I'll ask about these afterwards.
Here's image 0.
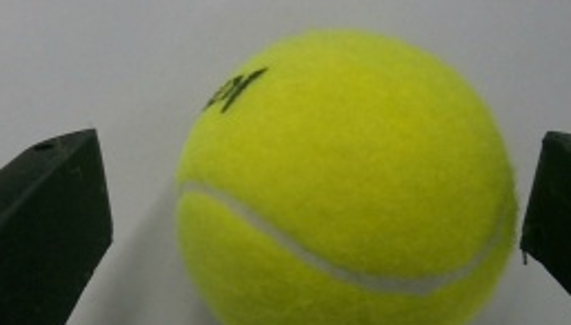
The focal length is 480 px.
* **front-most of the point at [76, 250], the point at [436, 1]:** the point at [76, 250]
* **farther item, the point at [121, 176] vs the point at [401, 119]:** the point at [121, 176]
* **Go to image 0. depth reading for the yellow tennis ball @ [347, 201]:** 7 centimetres
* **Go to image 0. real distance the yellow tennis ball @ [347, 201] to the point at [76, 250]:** 5 centimetres
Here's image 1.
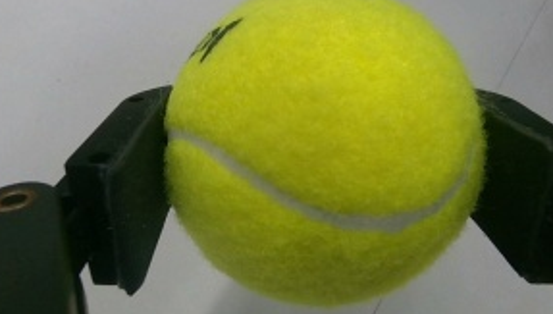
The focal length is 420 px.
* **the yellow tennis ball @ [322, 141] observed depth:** 7 centimetres
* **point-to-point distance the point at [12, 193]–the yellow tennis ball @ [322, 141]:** 6 centimetres
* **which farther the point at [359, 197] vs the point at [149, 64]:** the point at [149, 64]
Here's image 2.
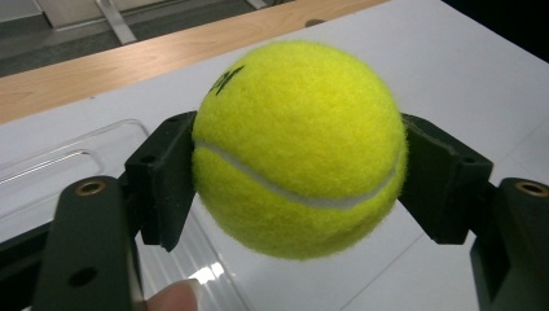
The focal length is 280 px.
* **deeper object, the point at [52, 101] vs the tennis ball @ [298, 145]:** the point at [52, 101]
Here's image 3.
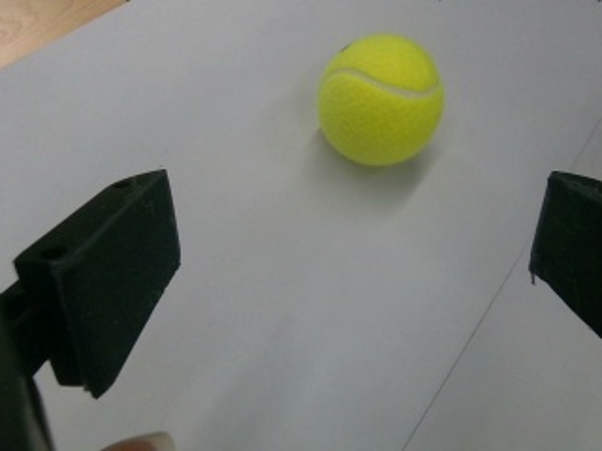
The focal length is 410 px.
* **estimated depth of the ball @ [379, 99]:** 19 centimetres
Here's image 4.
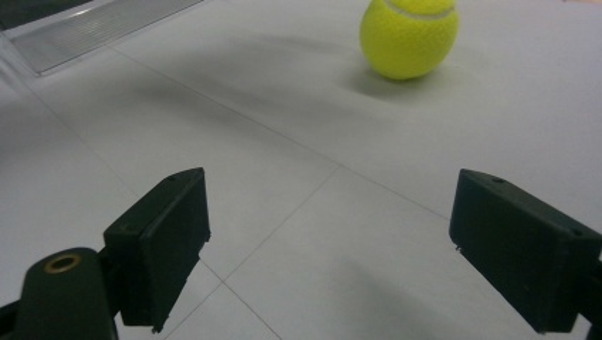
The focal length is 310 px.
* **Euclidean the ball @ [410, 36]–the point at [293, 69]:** 11 centimetres
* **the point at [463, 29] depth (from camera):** 29 centimetres
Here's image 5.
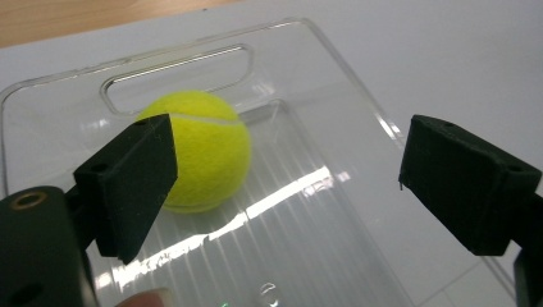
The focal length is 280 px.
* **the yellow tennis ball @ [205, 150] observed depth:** 13 centimetres
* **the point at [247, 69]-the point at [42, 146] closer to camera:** the point at [42, 146]
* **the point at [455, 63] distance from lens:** 28 centimetres
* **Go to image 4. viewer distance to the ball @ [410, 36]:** 20 centimetres
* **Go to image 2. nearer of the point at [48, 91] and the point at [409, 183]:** the point at [409, 183]
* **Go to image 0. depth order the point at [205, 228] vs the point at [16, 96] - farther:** the point at [16, 96]
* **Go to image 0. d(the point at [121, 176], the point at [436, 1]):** 11 centimetres
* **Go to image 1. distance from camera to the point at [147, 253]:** 9 centimetres
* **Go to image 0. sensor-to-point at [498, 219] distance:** 8 centimetres
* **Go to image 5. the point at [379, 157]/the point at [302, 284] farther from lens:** the point at [379, 157]
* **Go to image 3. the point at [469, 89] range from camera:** 27 centimetres
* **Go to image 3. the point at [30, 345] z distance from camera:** 7 centimetres
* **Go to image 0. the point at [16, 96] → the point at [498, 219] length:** 12 centimetres
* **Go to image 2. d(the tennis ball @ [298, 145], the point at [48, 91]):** 37 centimetres
